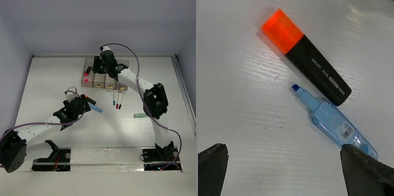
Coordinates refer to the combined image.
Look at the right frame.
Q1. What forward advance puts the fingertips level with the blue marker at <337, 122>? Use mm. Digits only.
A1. 64

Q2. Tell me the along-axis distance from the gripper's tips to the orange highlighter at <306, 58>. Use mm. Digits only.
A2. 102

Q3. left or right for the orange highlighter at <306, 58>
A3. right

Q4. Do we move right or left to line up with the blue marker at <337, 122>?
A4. right

